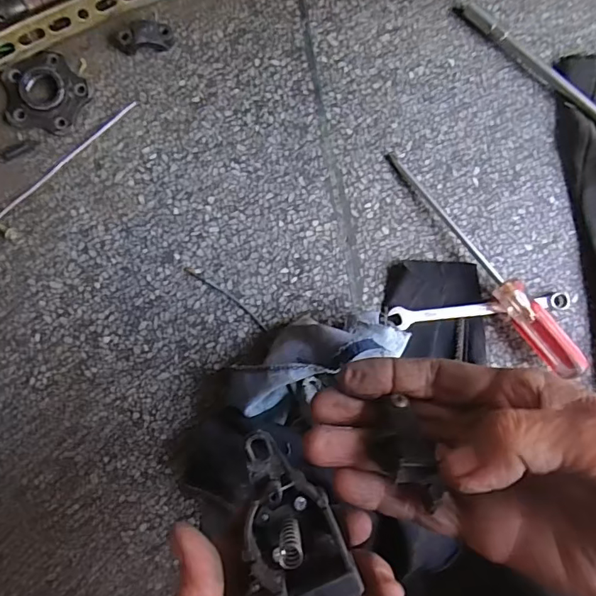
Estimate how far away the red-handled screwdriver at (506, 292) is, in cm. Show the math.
Opposite edges: (387, 153), (583, 373)
Physical span across the line of sight ~ 24.1 cm
Apparent span = sqrt((583 - 387)**2 + (373 - 153)**2) = 295 px
Focal length ~ 460 px
Depth = focal length * physical span / apparent span = 460 * 24.1 / 295 = 37.6 cm
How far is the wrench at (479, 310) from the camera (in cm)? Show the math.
Opposite edges: (386, 319), (572, 302)
Physical span across the line of sight ~ 15.8 cm
Apparent span = sqrt((572 - 386)**2 + (319 - 302)**2) = 187 px
Depth = focal length * physical span / apparent span = 460 * 15.8 / 187 = 38.9 cm
